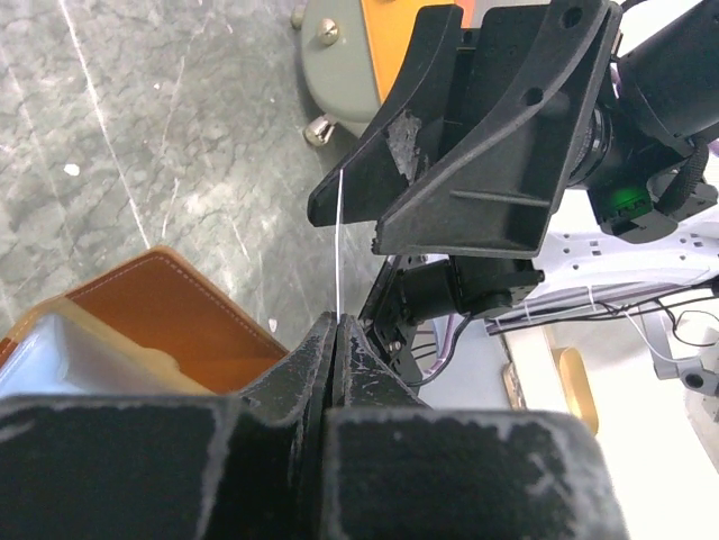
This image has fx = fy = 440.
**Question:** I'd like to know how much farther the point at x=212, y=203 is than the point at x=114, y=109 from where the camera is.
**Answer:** 4.9 cm

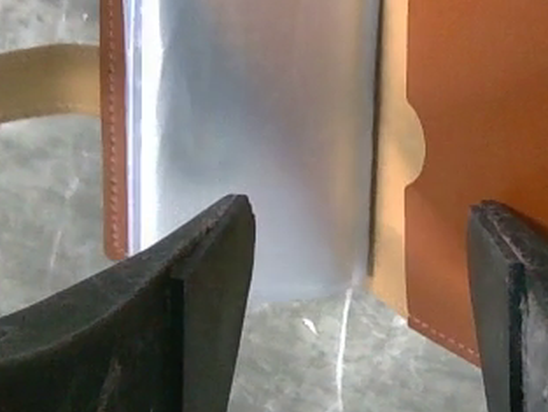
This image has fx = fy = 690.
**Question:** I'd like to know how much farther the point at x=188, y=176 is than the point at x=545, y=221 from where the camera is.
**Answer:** 4.3 cm

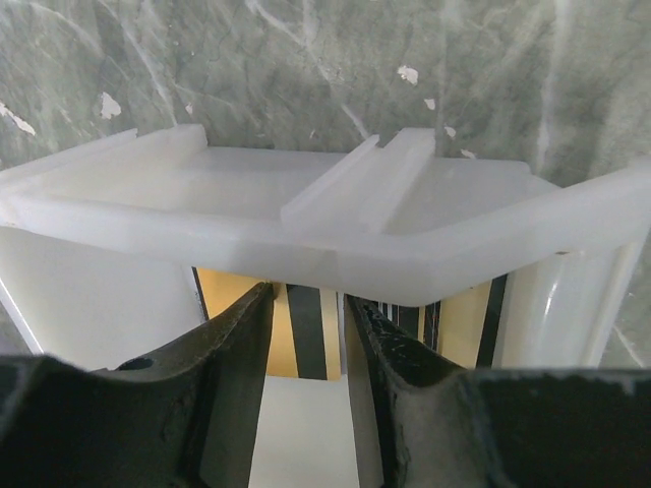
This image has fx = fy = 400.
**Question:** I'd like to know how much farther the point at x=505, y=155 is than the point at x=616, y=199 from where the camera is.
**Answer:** 4.4 cm

